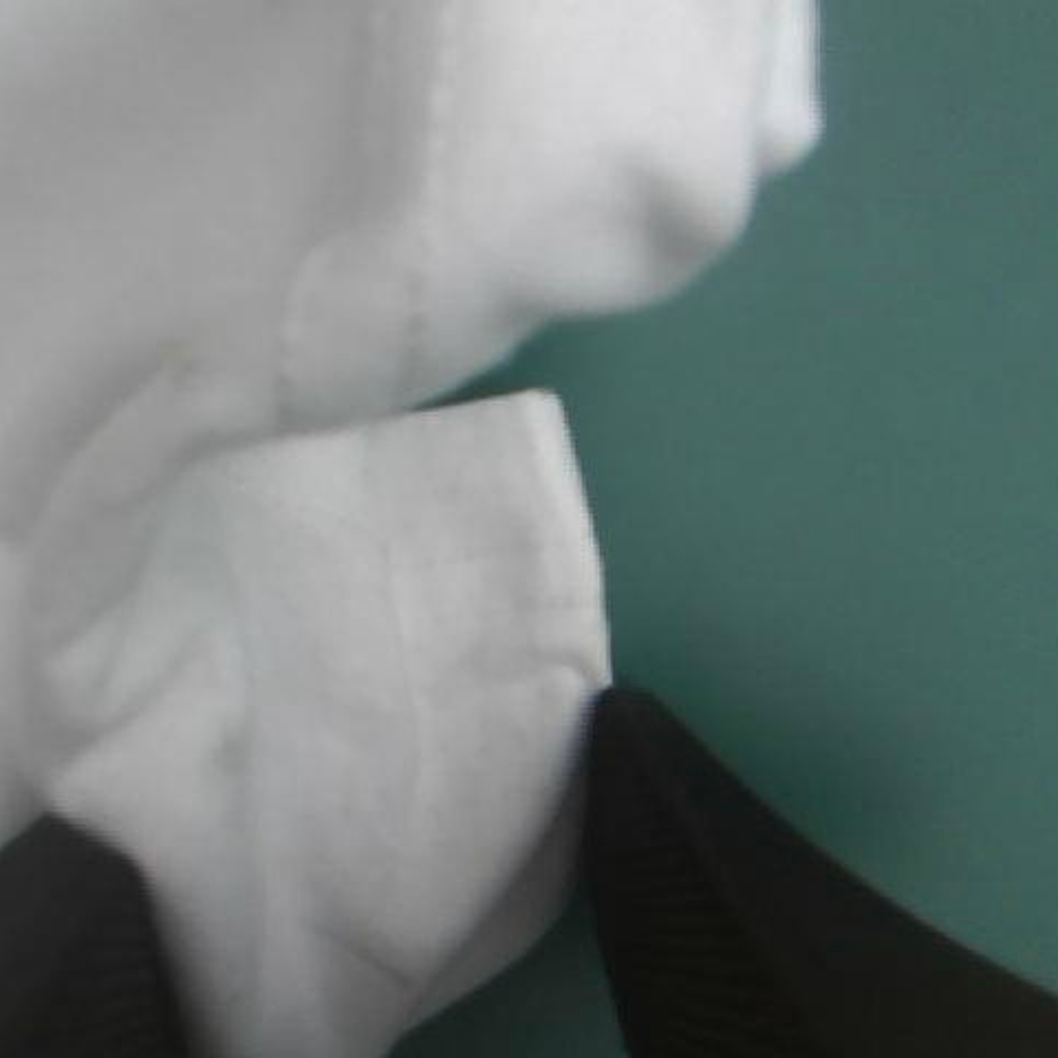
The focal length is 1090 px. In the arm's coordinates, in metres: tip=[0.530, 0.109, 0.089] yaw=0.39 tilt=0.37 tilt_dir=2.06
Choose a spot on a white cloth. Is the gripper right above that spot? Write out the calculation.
White cloth: pixel (38, 252)
Where the gripper would land: (413, 763)
Gap right in the image ≈ -0.045 m
Gap up in the image ≈ 0.057 m
Image right, in the arm's axes = (cos(yaw), sin(yaw)) = (cos(0.39), sin(0.39)) = (0.925, 0.380)
Image up, in the arm's axes = (-sin(yaw), cos(yaw)) = (-0.380, 0.925)
Move = gap right * image right + gap up * image up = -0.045 * (0.925, 0.380) + 0.057 * (-0.380, 0.925) = (-0.063, 0.036) m
New position = tip + move = (0.530, 0.109) + (-0.063, 0.036) = (0.467, 0.145) m
Distance to move = sqrt((-0.063)^2 + 0.036^2) = 0.073 m
Lined up (within 0.02 m)? 0.073 >= 0.02, so no
